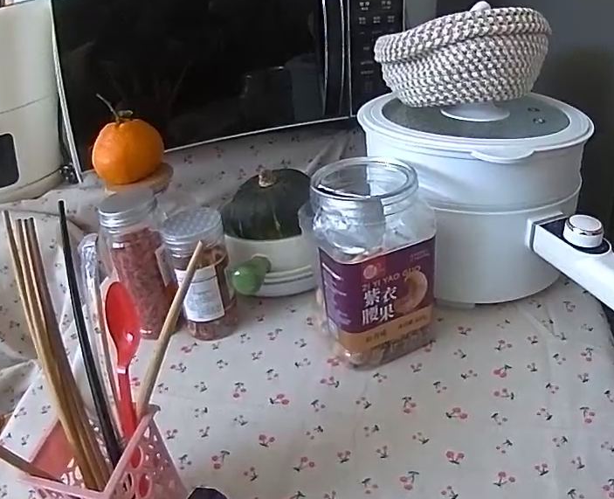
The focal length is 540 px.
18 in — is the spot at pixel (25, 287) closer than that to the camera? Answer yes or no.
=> Yes
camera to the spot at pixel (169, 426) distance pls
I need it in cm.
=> 43.4 cm
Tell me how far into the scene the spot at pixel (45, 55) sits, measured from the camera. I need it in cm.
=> 68.1 cm
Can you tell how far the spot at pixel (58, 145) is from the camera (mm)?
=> 744 mm
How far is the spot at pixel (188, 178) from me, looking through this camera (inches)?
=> 28.9 in
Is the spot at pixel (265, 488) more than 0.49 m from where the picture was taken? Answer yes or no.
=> No
